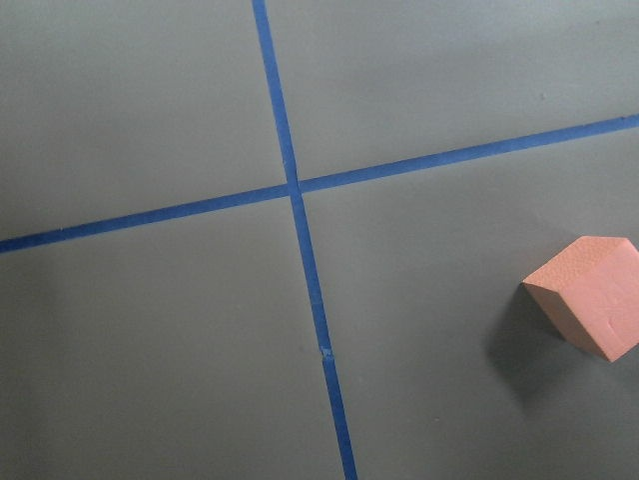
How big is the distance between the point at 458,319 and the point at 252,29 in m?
0.282

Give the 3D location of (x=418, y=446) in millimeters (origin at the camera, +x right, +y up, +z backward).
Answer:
(80, -164, -375)

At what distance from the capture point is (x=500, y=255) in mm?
370

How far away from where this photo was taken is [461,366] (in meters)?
0.373

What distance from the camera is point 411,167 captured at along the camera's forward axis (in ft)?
1.209

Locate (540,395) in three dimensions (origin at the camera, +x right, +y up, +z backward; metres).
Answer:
(0.177, -0.123, -0.373)

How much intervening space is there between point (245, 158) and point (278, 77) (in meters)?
0.069

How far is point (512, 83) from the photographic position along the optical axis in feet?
1.200

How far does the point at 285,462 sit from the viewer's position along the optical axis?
0.375 metres

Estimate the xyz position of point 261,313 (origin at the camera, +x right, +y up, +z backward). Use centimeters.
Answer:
(-4.7, -5.7, -37.2)

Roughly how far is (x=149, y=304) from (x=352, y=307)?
16.3cm

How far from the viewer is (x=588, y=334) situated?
1.031 feet

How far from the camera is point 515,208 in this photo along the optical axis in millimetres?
369

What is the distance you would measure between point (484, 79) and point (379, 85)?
0.083 metres

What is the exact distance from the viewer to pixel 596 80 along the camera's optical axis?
36.5cm

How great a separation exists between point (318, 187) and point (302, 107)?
64mm

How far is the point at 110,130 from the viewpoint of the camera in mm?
369
